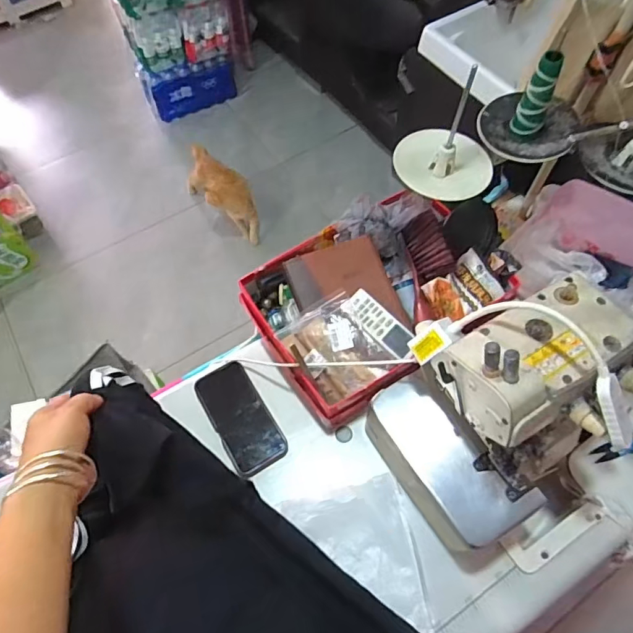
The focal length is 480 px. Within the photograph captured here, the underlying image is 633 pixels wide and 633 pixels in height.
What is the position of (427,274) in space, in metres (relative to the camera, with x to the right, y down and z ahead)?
(0.165, -0.063, 0.718)

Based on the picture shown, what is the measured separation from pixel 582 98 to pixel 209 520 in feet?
2.334

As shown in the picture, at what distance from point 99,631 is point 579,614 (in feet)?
3.866

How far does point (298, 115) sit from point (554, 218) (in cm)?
157.7

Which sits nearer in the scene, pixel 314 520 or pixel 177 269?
pixel 314 520

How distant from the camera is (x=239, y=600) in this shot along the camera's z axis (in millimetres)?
555

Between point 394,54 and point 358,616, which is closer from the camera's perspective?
point 358,616

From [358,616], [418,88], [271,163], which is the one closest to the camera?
[358,616]

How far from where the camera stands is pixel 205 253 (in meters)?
1.626

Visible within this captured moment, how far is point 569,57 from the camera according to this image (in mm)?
642

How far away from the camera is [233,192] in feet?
5.141

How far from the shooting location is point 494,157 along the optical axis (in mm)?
668

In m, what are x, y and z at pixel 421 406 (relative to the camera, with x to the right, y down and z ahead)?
(0.136, 0.117, 0.626)

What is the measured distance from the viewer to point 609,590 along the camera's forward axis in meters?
1.212

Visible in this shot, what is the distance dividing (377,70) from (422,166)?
1191mm

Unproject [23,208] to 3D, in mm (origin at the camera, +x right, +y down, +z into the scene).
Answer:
(-1083, -402, 1784)

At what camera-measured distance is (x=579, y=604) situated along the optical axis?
3.970 ft

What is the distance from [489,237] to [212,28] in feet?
5.409

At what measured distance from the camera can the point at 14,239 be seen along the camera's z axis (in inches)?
65.06

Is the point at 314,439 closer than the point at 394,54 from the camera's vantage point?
Yes

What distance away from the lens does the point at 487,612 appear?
586 millimetres

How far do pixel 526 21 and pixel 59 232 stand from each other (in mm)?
1870

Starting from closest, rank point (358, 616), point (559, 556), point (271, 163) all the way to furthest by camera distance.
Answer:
point (358, 616) < point (559, 556) < point (271, 163)
